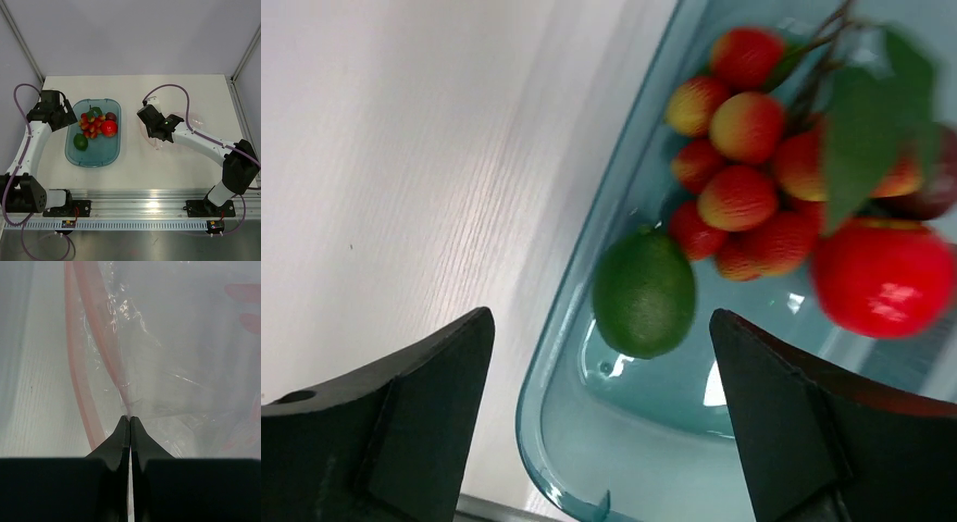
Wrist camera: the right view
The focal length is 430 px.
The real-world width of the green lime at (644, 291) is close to 6.3 centimetres.
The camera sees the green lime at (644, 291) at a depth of 24.8 centimetres.
